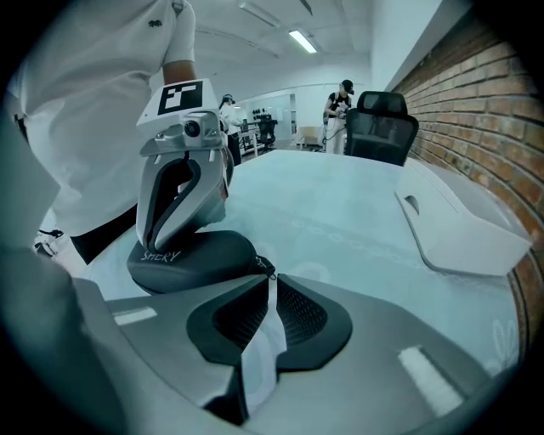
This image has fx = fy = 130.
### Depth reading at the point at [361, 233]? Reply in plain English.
In camera coordinates, the point at [361, 233] has a depth of 6.4 inches.

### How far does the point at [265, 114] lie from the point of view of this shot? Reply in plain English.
In camera coordinates, the point at [265, 114] has a depth of 156.6 inches.

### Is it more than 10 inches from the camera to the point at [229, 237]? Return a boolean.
false

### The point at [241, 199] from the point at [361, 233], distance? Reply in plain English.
The Euclidean distance from the point at [241, 199] to the point at [361, 233] measures 9.3 inches.

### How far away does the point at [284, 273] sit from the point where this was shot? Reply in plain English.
The range from the camera to the point at [284, 273] is 5.3 inches.

